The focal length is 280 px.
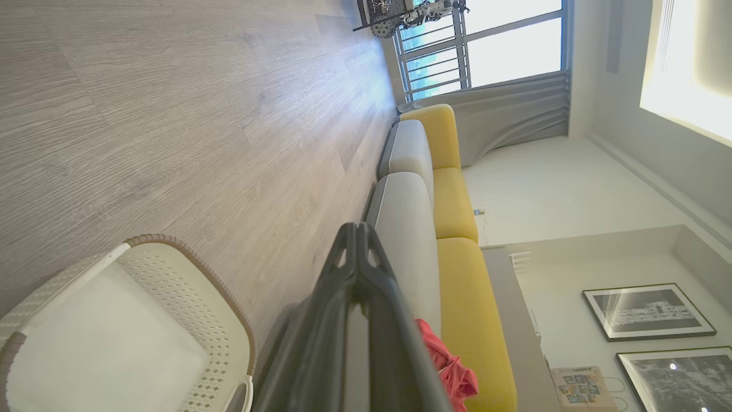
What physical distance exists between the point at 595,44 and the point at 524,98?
0.816 m

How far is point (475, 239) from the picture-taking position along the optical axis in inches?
83.83

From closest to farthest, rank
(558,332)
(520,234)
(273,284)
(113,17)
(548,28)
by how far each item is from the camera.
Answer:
(113,17) < (273,284) < (558,332) < (520,234) < (548,28)

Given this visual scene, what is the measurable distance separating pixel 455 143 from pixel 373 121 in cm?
109.6

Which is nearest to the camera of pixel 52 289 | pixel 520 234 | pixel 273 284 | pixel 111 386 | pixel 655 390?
pixel 52 289

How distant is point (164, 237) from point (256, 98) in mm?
598

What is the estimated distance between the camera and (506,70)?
3370 mm

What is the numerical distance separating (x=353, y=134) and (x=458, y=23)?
2534 mm

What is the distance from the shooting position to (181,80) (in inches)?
23.36

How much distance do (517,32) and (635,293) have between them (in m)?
2.888

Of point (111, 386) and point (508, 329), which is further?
point (508, 329)

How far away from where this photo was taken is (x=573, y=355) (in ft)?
5.691

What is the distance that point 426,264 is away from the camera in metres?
1.264

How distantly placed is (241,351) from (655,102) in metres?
3.398

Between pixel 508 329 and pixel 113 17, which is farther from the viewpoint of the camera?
pixel 508 329

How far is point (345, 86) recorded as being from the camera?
5.573ft

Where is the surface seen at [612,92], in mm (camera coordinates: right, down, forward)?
(2566, -1066, 2774)

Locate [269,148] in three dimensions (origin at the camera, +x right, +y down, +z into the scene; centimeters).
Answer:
(-29.1, -14.8, 86.1)

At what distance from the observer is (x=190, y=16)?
638mm

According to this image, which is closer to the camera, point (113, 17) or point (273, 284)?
point (113, 17)

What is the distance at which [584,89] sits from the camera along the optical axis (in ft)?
9.946

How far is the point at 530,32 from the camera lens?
10.297ft

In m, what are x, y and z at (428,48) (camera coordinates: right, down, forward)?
(0.808, -1.837, 3.456)
